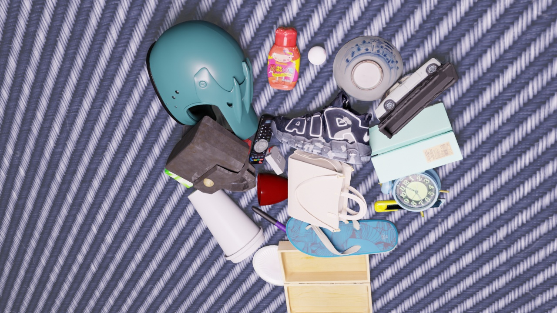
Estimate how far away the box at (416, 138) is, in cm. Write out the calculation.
Edges: (372, 162), (453, 132)
Physical size across the view ≈ 19.5 cm
Apparent size = sqrt((453 - 372)^2 + (162 - 132)^2) = 86 px
Focal length ≈ 400 px
Distance = focal length * physical size / apparent size = 400 * 19.5 / 86 = 90.7 cm
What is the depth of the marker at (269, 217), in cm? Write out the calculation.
Edges: (251, 206), (285, 229)
Physical size across the view ≈ 11.5 cm
Apparent size = sqrt((285 - 251)^2 + (229 - 206)^2) = 41 px
Distance = focal length * physical size / apparent size = 400 * 11.5 / 41 = 112.2 cm
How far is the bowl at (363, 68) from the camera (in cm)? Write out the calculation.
Edges: (332, 68), (402, 68)
Physical size across the view ≈ 15.2 cm
Apparent size = 402 - 332 = 70 px
Distance = focal length * physical size / apparent size = 400 * 15.2 / 70 = 86.9 cm
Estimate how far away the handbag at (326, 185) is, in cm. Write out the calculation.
Edges: (328, 158), (328, 230)
Physical size across the view ≈ 17.2 cm
Apparent size = 230 - 158 = 72 px
Distance = focal length * physical size / apparent size = 400 * 17.2 / 72 = 95.6 cm
